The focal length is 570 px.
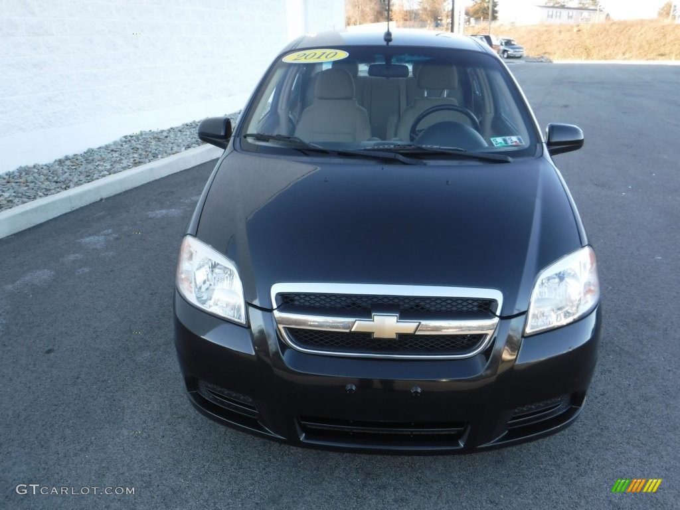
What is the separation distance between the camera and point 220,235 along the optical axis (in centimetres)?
231

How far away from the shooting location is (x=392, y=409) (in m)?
1.95

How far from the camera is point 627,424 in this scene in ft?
8.39

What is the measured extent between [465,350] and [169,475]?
51.0 inches

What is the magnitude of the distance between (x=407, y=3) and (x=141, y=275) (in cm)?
8047

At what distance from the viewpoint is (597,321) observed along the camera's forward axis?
7.09 feet

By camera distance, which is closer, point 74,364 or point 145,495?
point 145,495

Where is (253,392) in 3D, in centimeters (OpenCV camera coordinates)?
(-31, 50, 204)

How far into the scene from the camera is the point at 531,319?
201 centimetres

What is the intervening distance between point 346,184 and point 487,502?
4.74 ft

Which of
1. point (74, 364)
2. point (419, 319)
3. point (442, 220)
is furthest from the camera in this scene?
point (74, 364)

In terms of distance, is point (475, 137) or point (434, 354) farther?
point (475, 137)

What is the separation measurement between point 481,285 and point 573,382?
0.50 meters

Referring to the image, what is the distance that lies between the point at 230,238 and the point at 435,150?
119 centimetres

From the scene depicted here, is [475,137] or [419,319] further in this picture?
[475,137]

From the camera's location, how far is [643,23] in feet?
186

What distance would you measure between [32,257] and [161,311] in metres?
1.64

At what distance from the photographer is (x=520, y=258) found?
2119 mm

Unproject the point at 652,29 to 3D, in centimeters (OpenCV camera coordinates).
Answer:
(2915, -2103, 5272)

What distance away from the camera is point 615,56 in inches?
1863

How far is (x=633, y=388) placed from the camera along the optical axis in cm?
280

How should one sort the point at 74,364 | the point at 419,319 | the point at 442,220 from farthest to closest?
the point at 74,364, the point at 442,220, the point at 419,319

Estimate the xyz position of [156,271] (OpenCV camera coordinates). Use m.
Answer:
(-1.36, 0.13, 4.17)
